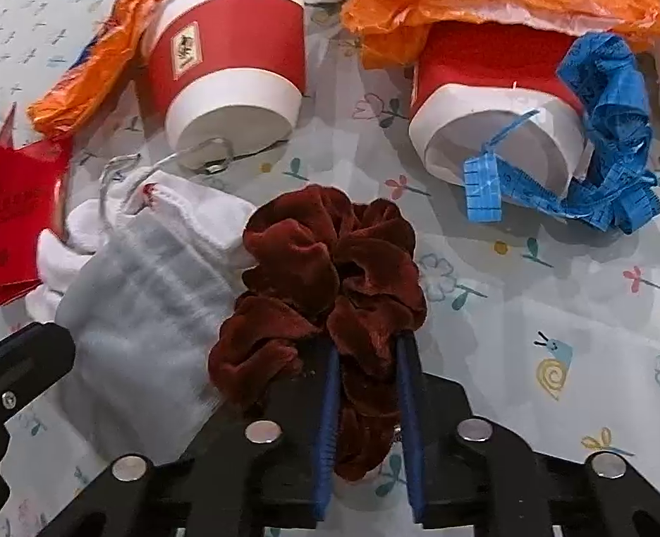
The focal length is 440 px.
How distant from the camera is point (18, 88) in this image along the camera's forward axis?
0.24 meters

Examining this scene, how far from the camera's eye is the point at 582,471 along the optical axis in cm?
6.7

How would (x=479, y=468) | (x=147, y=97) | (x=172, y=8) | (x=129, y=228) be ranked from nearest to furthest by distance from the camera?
1. (x=479, y=468)
2. (x=129, y=228)
3. (x=172, y=8)
4. (x=147, y=97)

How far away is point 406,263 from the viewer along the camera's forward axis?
0.12 meters

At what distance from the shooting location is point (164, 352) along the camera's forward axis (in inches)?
4.93

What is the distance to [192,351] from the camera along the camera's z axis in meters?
0.13

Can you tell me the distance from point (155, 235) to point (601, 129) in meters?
0.15

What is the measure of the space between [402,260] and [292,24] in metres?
0.12

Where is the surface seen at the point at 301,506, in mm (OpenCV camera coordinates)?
(-6, 41, 67)

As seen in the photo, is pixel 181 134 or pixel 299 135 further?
pixel 299 135

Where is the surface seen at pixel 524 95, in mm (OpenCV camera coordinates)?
(57, -51, 113)

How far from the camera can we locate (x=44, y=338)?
0.12 m

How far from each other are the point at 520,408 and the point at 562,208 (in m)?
0.07

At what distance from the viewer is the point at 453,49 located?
5.22 inches

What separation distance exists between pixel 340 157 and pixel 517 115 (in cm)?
7.7

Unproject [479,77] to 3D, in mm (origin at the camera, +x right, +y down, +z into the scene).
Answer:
(47, -61, 124)

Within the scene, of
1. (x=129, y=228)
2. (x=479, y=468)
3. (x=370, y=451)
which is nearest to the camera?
(x=479, y=468)

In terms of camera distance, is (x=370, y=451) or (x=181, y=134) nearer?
(x=370, y=451)

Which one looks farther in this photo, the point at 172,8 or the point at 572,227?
the point at 172,8

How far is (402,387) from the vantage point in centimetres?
9.7

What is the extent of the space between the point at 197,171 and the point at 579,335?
164 mm

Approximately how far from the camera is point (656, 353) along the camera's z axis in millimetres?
122

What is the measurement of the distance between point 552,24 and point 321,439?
13.7 centimetres
